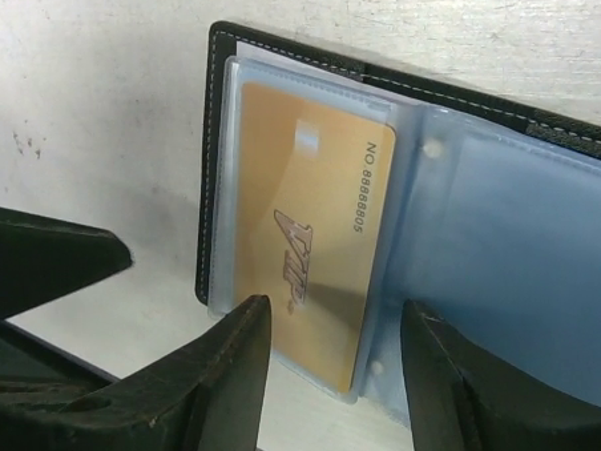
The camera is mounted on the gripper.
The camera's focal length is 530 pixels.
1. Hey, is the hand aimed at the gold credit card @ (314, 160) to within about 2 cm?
no
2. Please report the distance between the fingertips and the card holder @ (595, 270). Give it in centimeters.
Estimated at 6.8 cm.
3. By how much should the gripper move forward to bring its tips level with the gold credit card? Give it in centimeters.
The gold credit card is 2.8 cm ahead.
